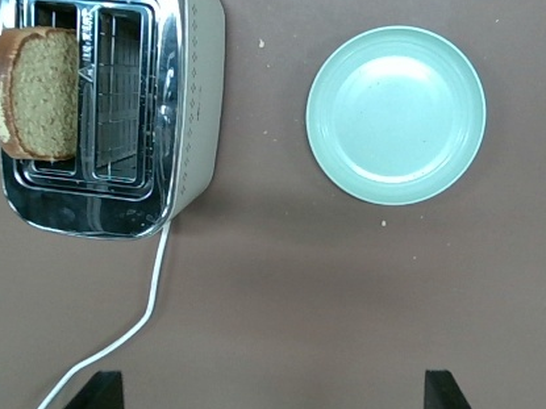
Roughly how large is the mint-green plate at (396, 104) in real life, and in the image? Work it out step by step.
Physical span ≈ 19.8 cm
Edges: (396, 26), (396, 204)
Apparent span = 204 - 26 = 178 px
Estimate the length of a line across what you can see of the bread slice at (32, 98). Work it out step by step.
Physical span ≈ 10.0 cm
Edges: (32, 158), (34, 28)
Apparent span = sqrt((34 - 32)^2 + (158 - 28)^2) = 130 px
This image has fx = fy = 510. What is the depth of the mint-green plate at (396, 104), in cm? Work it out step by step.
Depth = focal length * physical span / apparent span = 510 * 19.8 / 178 = 56.7 cm
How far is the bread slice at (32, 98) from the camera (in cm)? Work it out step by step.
Depth = focal length * physical span / apparent span = 510 * 10.0 / 130 = 39.2 cm
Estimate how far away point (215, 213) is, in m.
0.621
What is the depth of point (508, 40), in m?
0.568
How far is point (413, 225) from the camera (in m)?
0.615
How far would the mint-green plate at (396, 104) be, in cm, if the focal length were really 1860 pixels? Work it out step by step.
Depth = focal length * physical span / apparent span = 1860 * 19.8 / 178 = 206.9 cm
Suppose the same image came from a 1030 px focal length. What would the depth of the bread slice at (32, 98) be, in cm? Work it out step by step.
Depth = focal length * physical span / apparent span = 1030 * 10.0 / 130 = 79.2 cm
